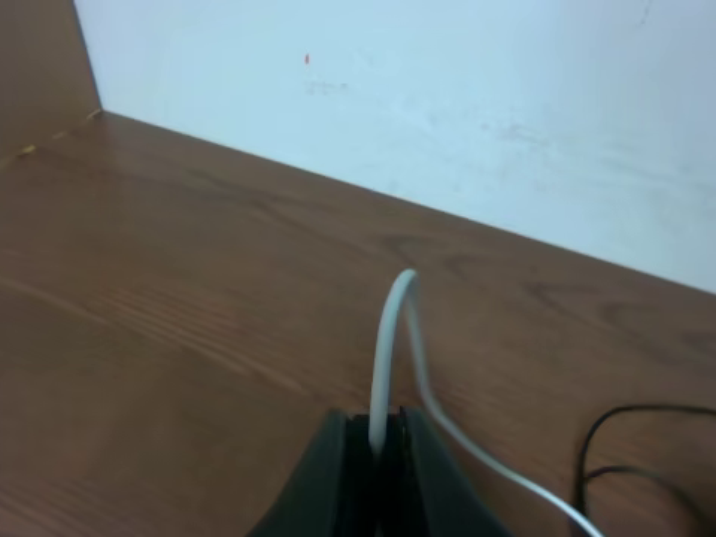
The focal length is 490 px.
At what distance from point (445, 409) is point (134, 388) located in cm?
29.1

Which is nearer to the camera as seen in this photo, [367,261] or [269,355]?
[269,355]

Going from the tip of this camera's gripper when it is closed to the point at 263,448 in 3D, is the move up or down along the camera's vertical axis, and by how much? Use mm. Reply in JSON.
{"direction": "down", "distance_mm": 122}

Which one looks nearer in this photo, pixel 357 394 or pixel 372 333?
pixel 357 394

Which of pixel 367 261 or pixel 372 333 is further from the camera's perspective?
pixel 367 261

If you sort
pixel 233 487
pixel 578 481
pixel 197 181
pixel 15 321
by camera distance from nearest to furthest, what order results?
pixel 233 487
pixel 578 481
pixel 15 321
pixel 197 181

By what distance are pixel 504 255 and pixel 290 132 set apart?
1.136 feet

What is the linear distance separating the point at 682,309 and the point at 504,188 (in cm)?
27.6

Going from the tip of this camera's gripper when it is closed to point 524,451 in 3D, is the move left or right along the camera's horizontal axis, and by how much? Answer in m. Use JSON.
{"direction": "right", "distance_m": 0.153}

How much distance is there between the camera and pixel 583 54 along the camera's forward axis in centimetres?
51.0

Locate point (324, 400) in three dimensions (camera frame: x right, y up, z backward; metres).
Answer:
(-0.031, -0.125, -0.460)

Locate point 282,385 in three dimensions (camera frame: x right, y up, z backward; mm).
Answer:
(-72, -112, -468)

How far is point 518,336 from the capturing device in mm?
544

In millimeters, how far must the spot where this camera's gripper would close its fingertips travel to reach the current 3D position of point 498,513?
371

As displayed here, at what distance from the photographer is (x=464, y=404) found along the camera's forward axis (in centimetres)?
47.3

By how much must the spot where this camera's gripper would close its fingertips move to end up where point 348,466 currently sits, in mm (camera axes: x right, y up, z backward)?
(-4, 2, 18)

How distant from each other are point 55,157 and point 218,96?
0.786ft

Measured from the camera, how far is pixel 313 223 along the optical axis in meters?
0.643

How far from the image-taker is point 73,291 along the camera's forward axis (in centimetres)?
52.1

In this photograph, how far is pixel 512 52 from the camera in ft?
1.746

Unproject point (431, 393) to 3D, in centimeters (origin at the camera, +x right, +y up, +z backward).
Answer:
(7.4, -12.3, -47.8)

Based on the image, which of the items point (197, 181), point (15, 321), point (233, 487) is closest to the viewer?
point (233, 487)

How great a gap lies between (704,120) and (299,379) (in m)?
0.516

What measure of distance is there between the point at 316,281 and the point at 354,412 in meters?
0.171

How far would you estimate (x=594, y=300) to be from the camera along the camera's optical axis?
0.597 meters

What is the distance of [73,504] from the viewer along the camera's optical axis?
0.376 m

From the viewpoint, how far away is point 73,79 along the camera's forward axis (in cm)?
71.1
